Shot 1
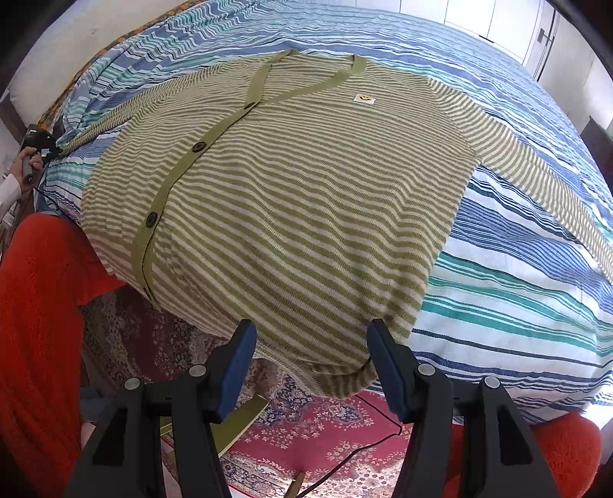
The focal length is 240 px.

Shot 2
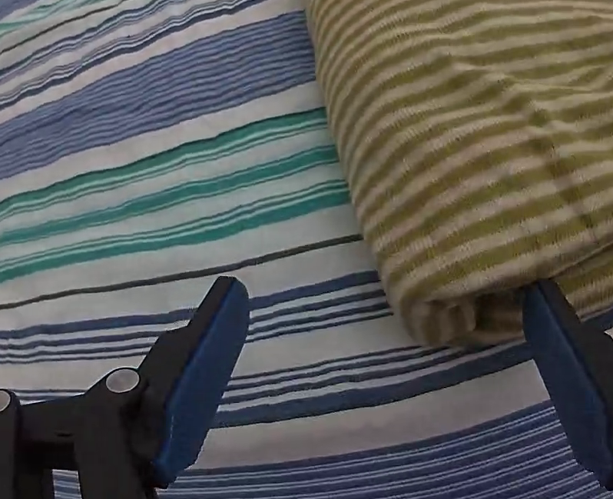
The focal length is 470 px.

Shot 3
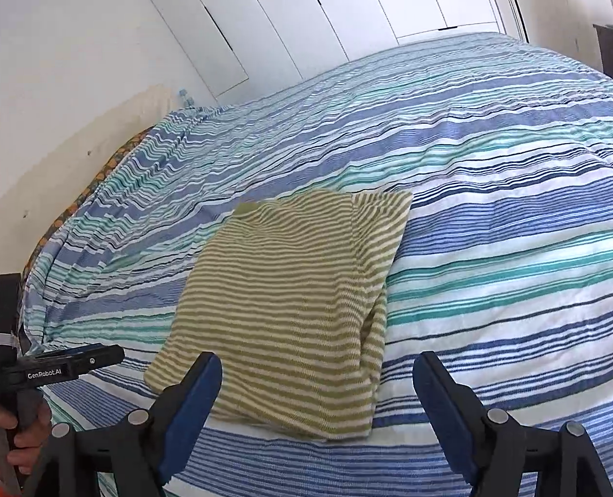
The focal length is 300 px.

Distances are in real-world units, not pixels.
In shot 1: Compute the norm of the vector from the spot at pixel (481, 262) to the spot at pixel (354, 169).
12.1cm.
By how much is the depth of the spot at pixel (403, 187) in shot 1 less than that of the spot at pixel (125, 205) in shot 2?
2.7cm.
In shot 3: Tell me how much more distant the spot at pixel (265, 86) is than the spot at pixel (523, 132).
177.4cm.
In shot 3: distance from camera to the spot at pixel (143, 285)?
44.0cm.
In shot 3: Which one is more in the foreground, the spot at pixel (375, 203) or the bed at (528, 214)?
The bed at (528, 214).
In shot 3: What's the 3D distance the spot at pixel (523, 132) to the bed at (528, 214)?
13.2cm.
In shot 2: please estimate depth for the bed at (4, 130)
24.1cm.
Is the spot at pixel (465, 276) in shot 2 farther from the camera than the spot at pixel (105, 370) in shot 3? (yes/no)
No.
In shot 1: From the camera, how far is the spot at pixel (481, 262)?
13.8cm.
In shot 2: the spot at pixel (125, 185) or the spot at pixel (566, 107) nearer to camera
The spot at pixel (566, 107).
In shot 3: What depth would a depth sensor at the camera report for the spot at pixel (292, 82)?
196.1cm.
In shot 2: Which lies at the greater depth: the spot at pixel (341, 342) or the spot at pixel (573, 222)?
The spot at pixel (341, 342).
